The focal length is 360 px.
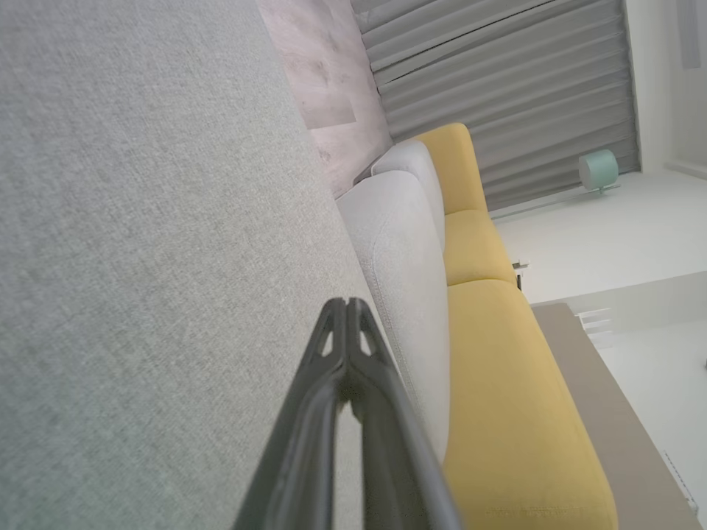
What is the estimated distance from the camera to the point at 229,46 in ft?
0.817

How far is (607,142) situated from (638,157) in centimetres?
30.4

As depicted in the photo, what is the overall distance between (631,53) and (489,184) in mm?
1456

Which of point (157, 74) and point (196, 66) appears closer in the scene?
point (157, 74)

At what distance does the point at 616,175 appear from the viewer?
111.50 inches

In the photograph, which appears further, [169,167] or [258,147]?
[258,147]

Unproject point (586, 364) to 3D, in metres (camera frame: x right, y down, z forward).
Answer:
(0.937, 0.399, 1.436)

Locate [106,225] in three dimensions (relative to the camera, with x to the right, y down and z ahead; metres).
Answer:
(-0.089, -0.014, 0.126)

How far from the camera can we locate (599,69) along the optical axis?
3.033 metres

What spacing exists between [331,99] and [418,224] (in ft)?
3.589

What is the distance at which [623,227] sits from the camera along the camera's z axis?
2371 mm

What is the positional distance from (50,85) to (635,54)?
4005 mm

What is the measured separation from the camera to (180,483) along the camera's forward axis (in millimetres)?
126

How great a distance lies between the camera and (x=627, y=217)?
8.179 feet

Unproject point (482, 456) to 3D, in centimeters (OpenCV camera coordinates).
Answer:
(31.0, 46.1, 84.4)

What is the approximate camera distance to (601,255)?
2.135 metres

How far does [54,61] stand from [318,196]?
22.4 cm

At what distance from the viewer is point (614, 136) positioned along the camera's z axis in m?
3.204

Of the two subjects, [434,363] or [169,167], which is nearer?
[169,167]

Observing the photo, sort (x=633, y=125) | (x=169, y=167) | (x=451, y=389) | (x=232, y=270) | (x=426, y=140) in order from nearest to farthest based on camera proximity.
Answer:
(x=169, y=167) → (x=232, y=270) → (x=451, y=389) → (x=426, y=140) → (x=633, y=125)

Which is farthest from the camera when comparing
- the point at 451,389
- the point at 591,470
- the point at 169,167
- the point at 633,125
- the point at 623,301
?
the point at 633,125

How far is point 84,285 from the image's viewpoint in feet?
0.373

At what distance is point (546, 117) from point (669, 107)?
3.152ft
